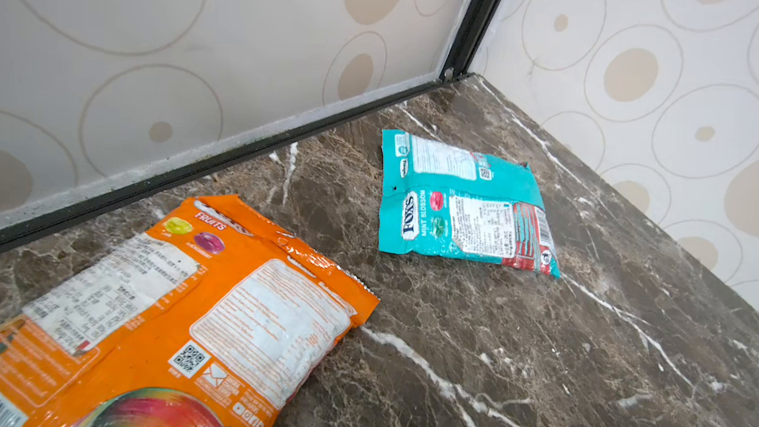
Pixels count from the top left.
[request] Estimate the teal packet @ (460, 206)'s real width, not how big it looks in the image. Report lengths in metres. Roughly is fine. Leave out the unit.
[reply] 0.15
